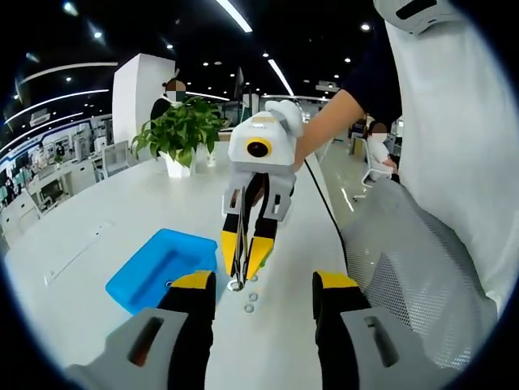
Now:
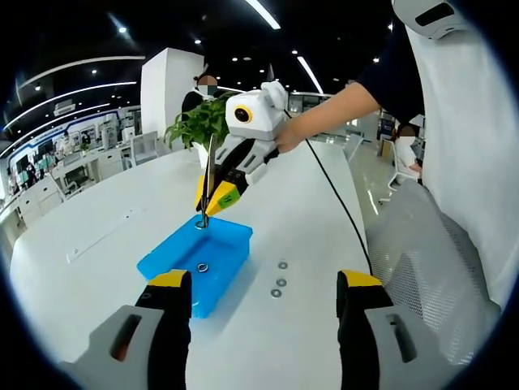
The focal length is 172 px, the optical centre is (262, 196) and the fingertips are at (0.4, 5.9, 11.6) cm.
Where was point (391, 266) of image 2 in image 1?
[372, 265]
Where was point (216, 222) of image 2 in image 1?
[181, 236]
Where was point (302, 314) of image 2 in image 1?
[278, 328]
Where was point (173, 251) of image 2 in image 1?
[141, 268]
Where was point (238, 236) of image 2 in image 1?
[204, 250]
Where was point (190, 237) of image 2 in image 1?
[156, 253]
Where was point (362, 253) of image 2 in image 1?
[341, 255]
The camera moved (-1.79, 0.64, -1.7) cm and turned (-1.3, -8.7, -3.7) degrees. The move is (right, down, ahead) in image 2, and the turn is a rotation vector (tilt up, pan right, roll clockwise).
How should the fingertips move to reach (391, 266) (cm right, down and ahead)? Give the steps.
Same point in image 1: (372, 265)
Lens distortion: too large to triangulate
Depth ≈ 22.6 cm
Right of the camera ≈ 23.1 cm
Down from the camera ≈ 12.6 cm
Offset = (right, down, depth) − fingertips = (23.1, 12.6, 22.6) − (0.4, 5.9, 11.6) = (22.7, 6.7, 11.0) cm
Would the fingertips close on that exact spot? no
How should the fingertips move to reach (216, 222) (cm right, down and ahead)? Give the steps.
Same point in image 1: (181, 236)
Lens distortion: small
With the camera's turn undone = (181, 236) rotated by (1.3, 8.7, 3.7) degrees = (209, 226)
Parallax in x = 209 − 216 = -7 px, too small to triangulate
Depth ≈ 30.4 cm
Right of the camera ≈ -8.4 cm
Down from the camera ≈ 4.6 cm
Offset = (right, down, depth) − fingertips = (-8.4, 4.6, 30.4) − (0.4, 5.9, 11.6) = (-8.8, -1.3, 18.8) cm
Would the fingertips close on that exact spot? no
